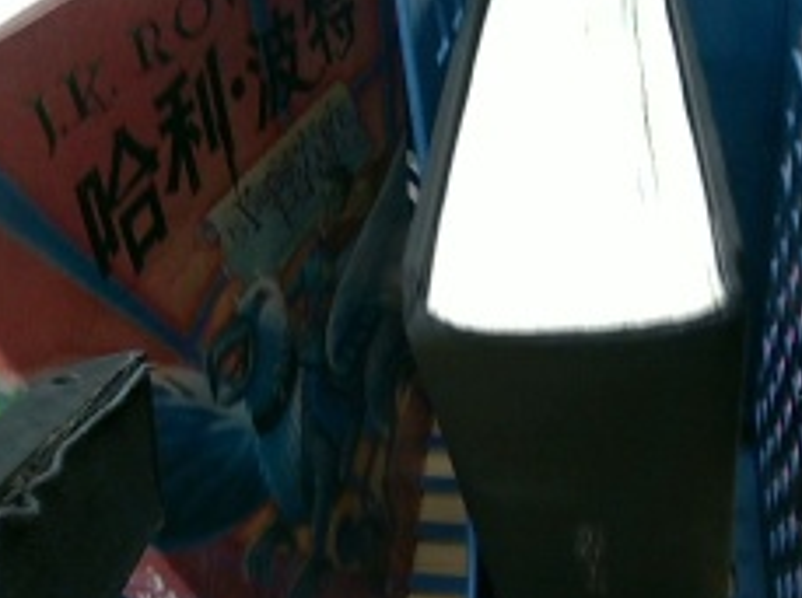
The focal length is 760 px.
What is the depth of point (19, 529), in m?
0.06
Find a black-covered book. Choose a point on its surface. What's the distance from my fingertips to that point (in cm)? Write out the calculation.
Where the fingertips would meet: pixel (471, 393), depth ~ 11.2 cm
Black-covered book: pixel (576, 292), depth ~ 8.7 cm
Ahead = object depth - fingertip depth = 8.7 - 11.2 = -2.5 cm
Right of the fingertips ~ 1.0 cm
Down from the fingertips ~ -1.3 cm
Straight-line distance = sqrt(ahead**2 + right**2 + down**2) = sqrt((-2.5)**2 + 1.0**2 + (-1.3)**2) = 3.0 cm
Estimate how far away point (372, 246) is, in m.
0.26
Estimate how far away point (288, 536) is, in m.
0.20
